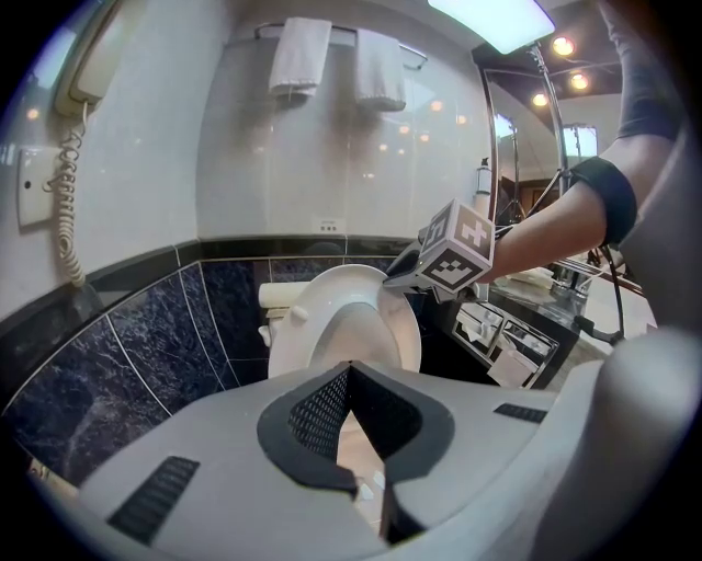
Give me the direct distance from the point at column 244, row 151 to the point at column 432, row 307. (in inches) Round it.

About 33 inches.

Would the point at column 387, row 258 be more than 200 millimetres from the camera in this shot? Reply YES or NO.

YES.

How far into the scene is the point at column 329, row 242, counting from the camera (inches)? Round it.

About 20 inches.

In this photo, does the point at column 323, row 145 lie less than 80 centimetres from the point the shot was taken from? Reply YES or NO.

YES.

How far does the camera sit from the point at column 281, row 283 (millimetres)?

About 475 millimetres.

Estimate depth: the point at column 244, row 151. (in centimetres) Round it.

About 35 centimetres.

